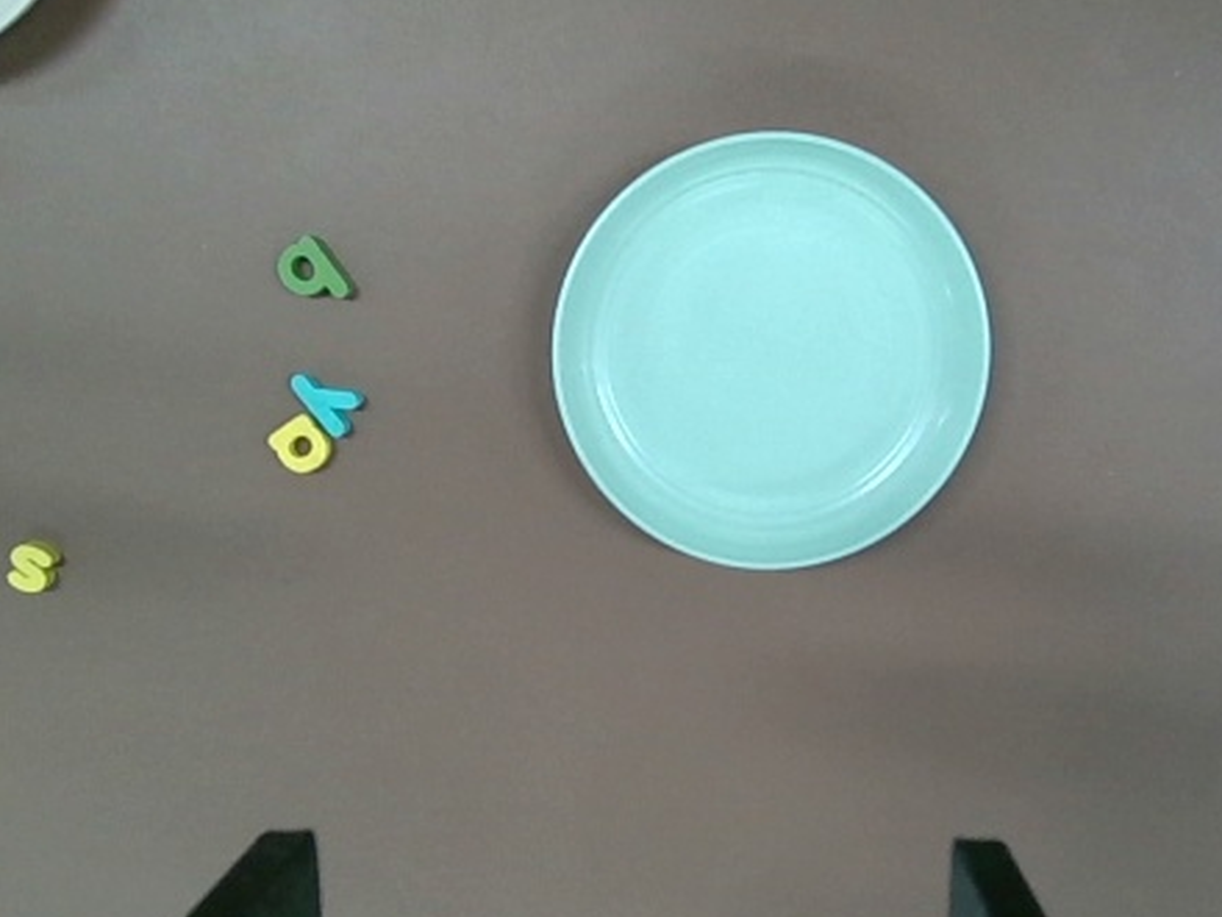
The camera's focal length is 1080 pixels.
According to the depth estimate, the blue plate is 50.7cm from the camera.
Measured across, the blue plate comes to 19.7cm.
